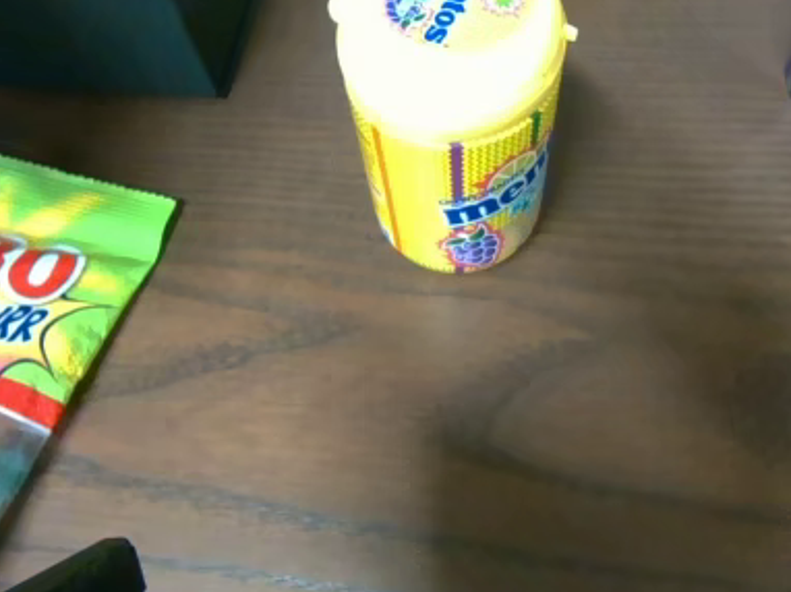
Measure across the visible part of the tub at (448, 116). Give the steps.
Physical size ≈ 5.0 cm
Edges: (355, 123), (553, 123)
Size in pixels = 553 - 355 = 198 px
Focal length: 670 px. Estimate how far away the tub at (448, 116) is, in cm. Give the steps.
Depth = focal length · physical size / size in pixels = 670 · 5.0 / 198 = 16.9 cm
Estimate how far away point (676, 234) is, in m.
0.23
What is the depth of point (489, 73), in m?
0.15
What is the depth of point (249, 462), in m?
0.21
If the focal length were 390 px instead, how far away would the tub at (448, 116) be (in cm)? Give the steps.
Depth = focal length · physical size / size in pixels = 390 · 5.0 / 198 = 9.8 cm
